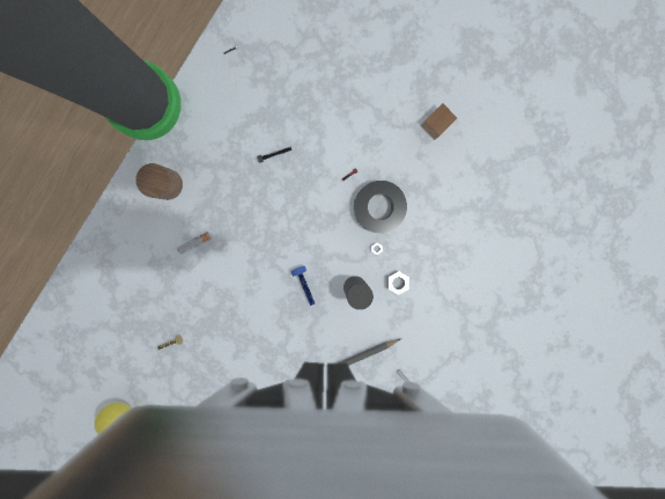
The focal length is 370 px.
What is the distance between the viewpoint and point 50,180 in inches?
48.96

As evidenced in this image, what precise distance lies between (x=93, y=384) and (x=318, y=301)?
0.314m

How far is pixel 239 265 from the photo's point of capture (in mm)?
471

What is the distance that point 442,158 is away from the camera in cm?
47.0

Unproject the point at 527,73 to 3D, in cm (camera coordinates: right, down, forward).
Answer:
(24.2, -21.8, 46.7)

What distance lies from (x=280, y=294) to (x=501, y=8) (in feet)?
1.465

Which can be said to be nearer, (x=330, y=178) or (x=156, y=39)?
(x=330, y=178)

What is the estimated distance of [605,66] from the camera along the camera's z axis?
0.469m

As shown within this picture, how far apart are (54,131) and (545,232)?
4.832 feet

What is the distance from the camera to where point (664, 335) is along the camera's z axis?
494 millimetres

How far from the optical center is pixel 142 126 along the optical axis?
0.427 m

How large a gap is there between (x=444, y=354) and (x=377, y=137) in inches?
11.54

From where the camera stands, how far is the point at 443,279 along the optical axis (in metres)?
0.480

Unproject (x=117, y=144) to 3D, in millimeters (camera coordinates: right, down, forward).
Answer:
(-729, -356, 1243)

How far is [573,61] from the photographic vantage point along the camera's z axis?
0.467 meters

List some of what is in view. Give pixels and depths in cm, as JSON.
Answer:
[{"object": "bolt", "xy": [303, 283], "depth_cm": 46.1}, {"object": "pencil", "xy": [369, 352], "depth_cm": 47.4}, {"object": "nut", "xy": [401, 287], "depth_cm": 47.0}, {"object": "cylinder", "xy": [357, 293], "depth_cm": 41.4}, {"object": "battery", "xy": [194, 242], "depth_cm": 45.7}]

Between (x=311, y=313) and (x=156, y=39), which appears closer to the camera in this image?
(x=311, y=313)
